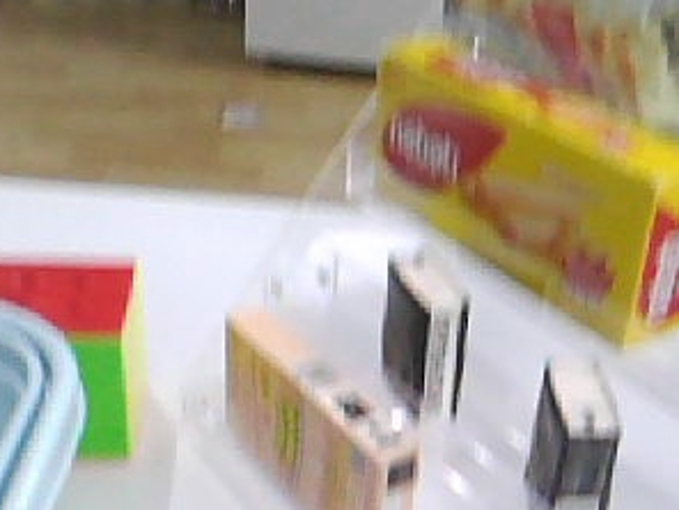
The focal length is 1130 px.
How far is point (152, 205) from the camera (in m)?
0.920
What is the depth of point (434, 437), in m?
0.565
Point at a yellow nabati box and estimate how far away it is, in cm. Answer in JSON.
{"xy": [586, 203], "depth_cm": 48.7}
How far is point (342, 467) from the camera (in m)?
0.558
